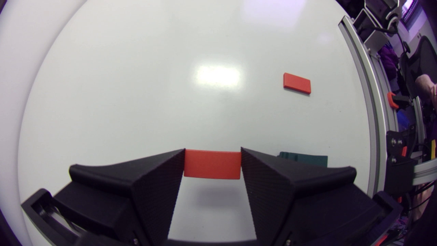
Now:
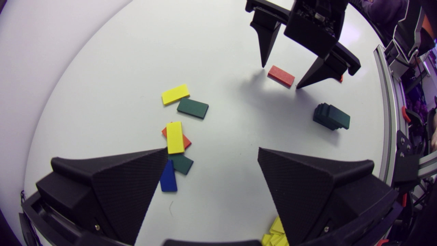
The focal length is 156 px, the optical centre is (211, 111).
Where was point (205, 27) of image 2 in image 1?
[113, 71]
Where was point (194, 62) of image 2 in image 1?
[109, 135]
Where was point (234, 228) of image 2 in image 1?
out of view
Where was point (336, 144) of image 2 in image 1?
hidden
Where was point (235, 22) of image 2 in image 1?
[147, 49]
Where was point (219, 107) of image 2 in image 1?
hidden
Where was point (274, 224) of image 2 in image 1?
out of view
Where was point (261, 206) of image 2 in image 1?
out of view
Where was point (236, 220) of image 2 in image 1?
out of view
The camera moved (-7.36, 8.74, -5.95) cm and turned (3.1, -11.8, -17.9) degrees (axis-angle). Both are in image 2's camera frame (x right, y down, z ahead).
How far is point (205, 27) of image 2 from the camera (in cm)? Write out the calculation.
Same point in image 1: (113, 71)
Lens distortion: too large to triangulate
Estimated depth ≈ 29.5 cm
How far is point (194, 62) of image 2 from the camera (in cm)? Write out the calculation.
Same point in image 1: (109, 135)
Lens distortion: too large to triangulate
Estimated depth ≈ 25.6 cm
